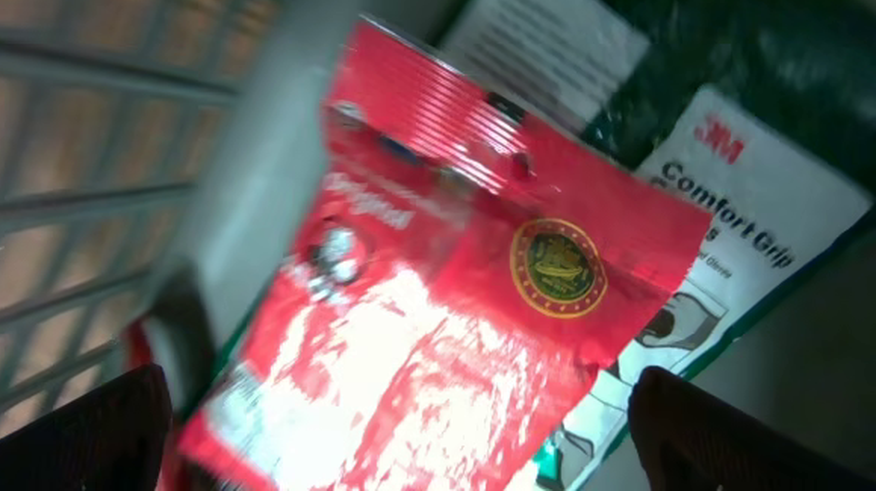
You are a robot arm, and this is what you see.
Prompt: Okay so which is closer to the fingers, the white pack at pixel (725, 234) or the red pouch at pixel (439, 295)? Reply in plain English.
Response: Comparing the white pack at pixel (725, 234) with the red pouch at pixel (439, 295), the fingertips are nearer to the red pouch.

